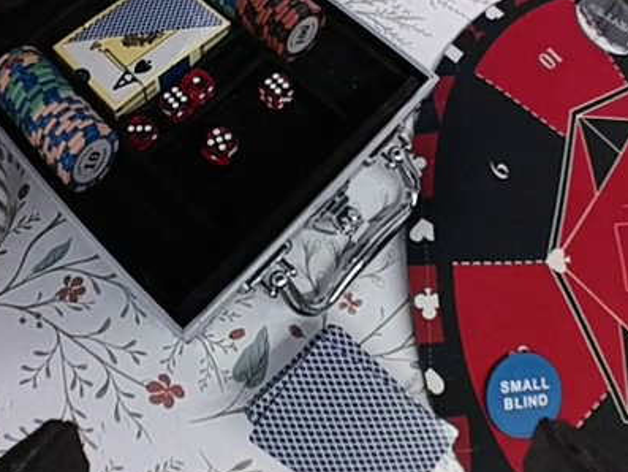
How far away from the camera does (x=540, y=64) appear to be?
0.350m

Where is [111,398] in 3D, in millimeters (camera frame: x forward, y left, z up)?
(263, 105, -87)

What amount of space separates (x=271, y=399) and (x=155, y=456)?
2.84 inches

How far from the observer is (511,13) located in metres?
0.361

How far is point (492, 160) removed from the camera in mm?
320

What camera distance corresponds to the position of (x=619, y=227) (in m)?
0.319

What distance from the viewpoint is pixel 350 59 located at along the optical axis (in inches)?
12.49

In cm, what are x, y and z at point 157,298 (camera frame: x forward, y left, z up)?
(24.9, 7.4, -3.1)

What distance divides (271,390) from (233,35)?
20.7cm

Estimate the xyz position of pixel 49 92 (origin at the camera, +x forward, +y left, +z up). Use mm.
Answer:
(261, 143, 75)

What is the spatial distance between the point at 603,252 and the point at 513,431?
128 millimetres

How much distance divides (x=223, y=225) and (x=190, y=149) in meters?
0.050

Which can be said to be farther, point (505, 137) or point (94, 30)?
point (505, 137)

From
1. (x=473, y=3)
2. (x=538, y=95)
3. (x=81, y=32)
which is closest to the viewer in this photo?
(x=81, y=32)

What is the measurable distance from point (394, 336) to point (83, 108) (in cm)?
20.8

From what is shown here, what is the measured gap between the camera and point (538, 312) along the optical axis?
29.7cm

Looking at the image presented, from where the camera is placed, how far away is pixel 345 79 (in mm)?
320

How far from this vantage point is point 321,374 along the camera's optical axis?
0.255 meters

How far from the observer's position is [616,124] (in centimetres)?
34.3

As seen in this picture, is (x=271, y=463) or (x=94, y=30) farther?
(x=94, y=30)

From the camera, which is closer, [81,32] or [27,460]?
[27,460]

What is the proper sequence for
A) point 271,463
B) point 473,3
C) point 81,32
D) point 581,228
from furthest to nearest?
1. point 473,3
2. point 581,228
3. point 81,32
4. point 271,463

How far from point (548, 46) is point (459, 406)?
0.856 feet
